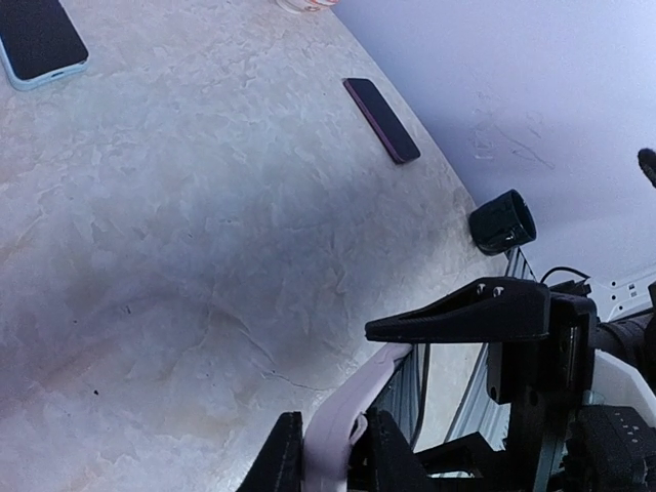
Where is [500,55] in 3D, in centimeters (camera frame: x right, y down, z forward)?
(29.9, -33.3, 52.2)

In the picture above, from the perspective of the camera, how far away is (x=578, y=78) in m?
0.464

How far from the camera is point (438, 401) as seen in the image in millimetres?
359

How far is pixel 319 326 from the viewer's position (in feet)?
0.985

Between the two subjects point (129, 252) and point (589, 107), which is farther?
point (589, 107)

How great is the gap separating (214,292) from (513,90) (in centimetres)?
58.9

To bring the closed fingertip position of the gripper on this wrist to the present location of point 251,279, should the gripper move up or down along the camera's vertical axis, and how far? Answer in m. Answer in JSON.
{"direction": "up", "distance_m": 0.026}

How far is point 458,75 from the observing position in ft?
1.911

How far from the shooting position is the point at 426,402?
348 millimetres

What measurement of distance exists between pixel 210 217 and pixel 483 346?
1.287ft

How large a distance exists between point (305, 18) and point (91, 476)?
2.004ft

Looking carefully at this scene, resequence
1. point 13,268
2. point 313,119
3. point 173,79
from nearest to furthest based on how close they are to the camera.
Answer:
point 13,268 → point 173,79 → point 313,119

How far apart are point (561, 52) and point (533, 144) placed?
7.01 inches

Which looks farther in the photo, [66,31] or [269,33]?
[269,33]

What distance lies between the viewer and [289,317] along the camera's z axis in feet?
0.934

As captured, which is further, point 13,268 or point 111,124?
point 111,124

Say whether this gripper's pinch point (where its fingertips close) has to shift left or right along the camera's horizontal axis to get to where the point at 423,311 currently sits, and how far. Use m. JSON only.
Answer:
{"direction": "right", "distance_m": 0.044}

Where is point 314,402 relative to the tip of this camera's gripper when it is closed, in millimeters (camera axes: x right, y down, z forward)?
(-13, 72, 174)

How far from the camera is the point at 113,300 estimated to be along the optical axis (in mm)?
203

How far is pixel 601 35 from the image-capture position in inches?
15.86

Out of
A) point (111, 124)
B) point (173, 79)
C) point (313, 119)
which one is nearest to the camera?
point (111, 124)

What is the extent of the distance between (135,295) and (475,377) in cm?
40.0

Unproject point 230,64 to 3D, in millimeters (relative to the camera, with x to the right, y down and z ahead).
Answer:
(-107, -198, 349)

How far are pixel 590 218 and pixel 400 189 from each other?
1.396 ft

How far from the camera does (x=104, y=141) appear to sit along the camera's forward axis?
232 mm

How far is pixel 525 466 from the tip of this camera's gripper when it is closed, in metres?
0.116

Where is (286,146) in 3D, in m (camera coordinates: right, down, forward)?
(-0.043, -0.102, 0.356)
